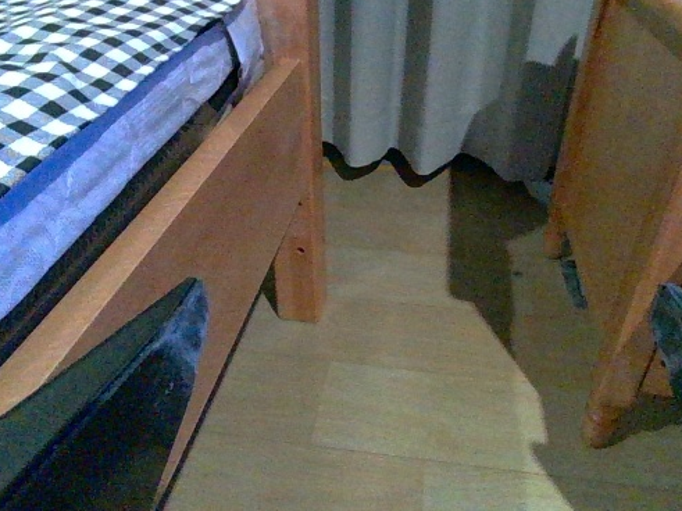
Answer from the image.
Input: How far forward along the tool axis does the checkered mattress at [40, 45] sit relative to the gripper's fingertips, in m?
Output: Still 0.214 meters.
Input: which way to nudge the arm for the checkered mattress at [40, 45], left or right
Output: My answer: left.
